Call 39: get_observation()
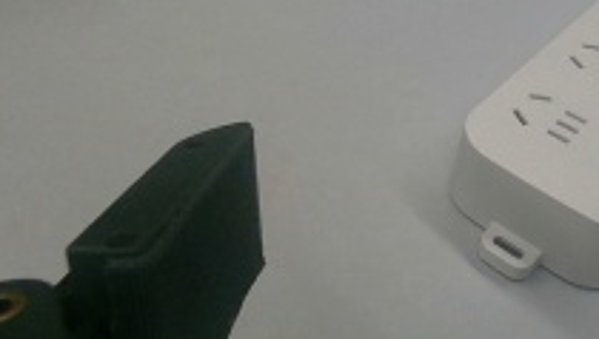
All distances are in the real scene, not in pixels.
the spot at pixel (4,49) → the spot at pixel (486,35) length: 21 cm
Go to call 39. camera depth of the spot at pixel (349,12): 29 cm
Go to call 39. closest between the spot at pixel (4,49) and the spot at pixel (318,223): the spot at pixel (318,223)
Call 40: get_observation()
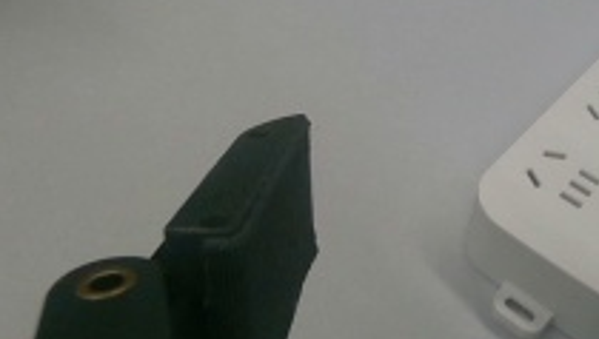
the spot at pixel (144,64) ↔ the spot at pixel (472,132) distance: 15 cm
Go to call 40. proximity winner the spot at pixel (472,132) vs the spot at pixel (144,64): the spot at pixel (472,132)
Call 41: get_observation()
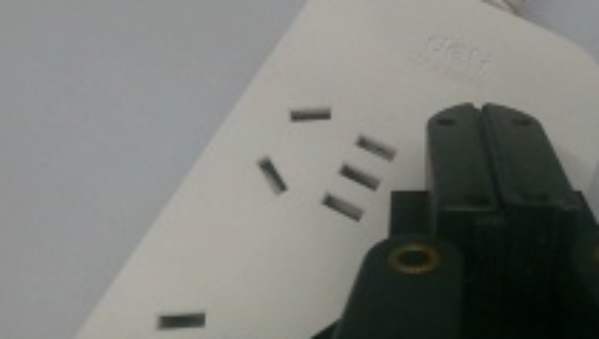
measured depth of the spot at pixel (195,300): 11 cm
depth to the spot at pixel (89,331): 11 cm
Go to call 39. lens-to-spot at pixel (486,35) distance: 28 cm
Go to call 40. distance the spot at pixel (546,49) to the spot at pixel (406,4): 8 cm
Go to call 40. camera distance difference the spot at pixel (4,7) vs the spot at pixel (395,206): 9 cm
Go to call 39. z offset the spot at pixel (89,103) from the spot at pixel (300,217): 4 cm
